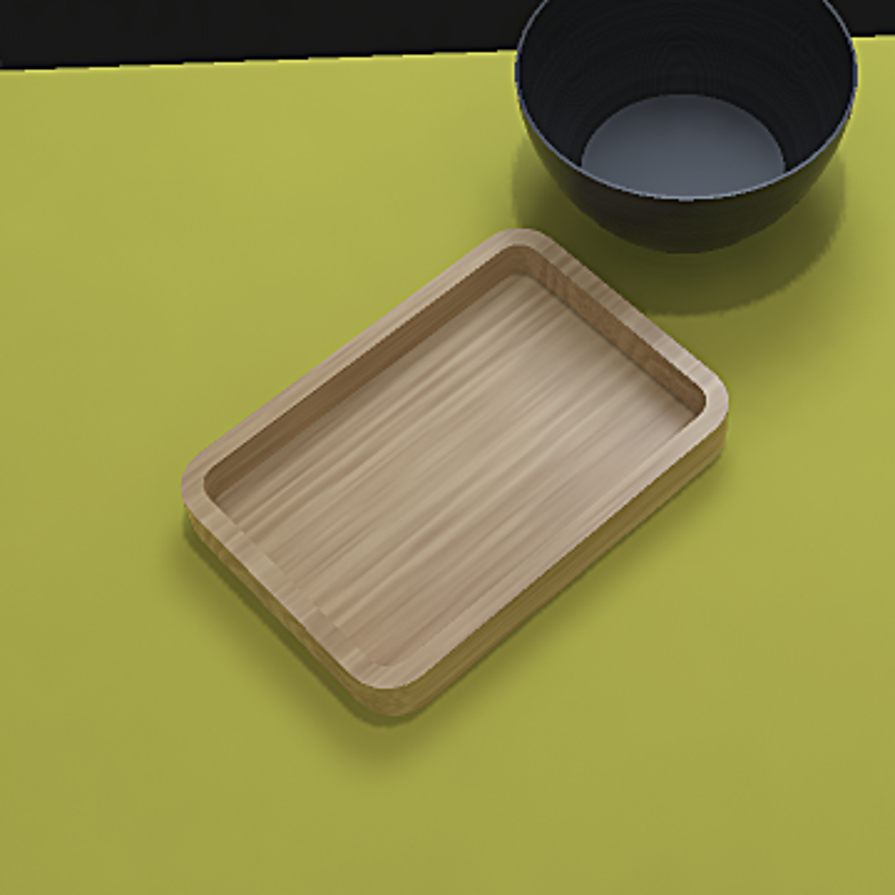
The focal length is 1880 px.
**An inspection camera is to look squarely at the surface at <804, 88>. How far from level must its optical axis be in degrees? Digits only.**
25

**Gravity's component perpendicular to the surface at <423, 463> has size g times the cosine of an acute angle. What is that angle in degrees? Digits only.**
0

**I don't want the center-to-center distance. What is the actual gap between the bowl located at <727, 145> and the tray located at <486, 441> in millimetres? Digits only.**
12

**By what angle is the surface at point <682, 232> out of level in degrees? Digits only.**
72

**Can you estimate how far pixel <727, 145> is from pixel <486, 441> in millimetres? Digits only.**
135

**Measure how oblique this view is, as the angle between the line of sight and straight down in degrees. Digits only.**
32

